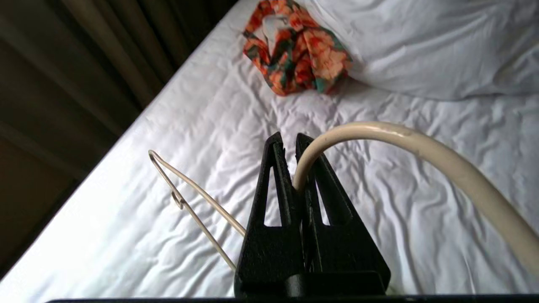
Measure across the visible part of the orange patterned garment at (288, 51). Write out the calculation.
True size ~ 22.1 cm
Endpoints: (263, 76), (318, 24)
Apparent size = sqrt((318 - 263)**2 + (76 - 24)**2) = 76 px
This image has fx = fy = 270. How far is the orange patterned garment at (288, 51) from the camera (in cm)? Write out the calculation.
Distance = focal length * true size / apparent size = 270 * 22.1 / 76 = 78.5 cm
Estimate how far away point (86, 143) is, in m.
1.563
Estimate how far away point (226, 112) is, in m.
0.829
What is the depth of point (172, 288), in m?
0.590
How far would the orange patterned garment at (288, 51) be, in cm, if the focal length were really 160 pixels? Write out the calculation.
Distance = focal length * true size / apparent size = 160 * 22.1 / 76 = 46.5 cm
